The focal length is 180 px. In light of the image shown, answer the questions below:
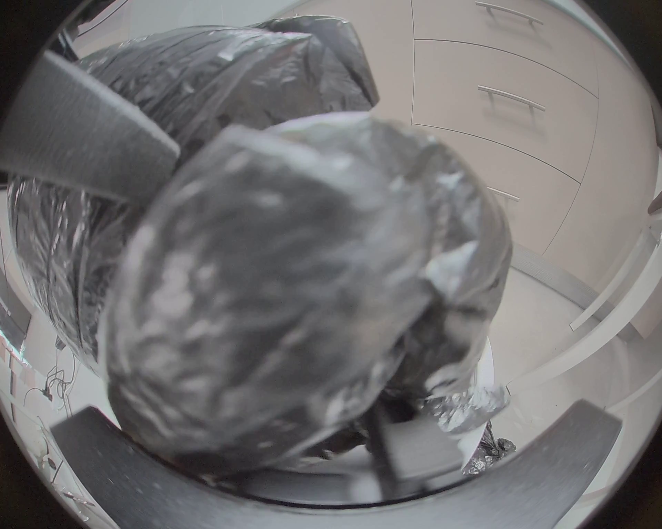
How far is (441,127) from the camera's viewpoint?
0.32 m

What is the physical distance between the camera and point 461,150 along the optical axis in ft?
1.04

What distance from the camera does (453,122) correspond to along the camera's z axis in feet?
0.95

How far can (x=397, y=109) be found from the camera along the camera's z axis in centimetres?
34.6

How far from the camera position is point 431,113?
30.7 centimetres

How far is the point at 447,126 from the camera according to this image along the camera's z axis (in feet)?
1.00
